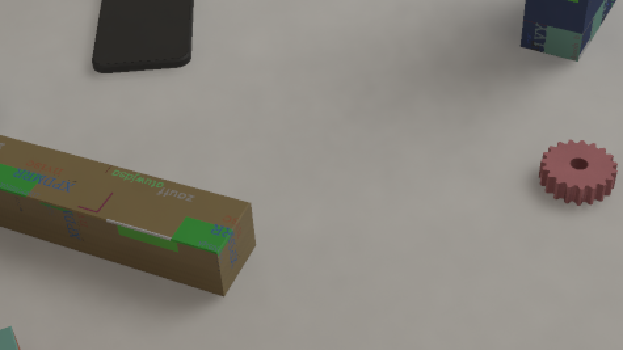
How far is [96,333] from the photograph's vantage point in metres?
0.557

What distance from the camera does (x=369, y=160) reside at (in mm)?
650

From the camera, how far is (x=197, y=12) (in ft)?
2.568

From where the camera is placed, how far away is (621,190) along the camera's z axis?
621mm

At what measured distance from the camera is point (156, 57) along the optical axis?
72.9cm

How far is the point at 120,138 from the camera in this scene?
678mm

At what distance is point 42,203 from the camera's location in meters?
0.584

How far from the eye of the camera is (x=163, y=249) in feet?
1.855

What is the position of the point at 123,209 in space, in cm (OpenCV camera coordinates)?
(-10.7, 1.9, 57.6)

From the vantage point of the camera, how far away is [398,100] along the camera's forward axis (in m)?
0.693
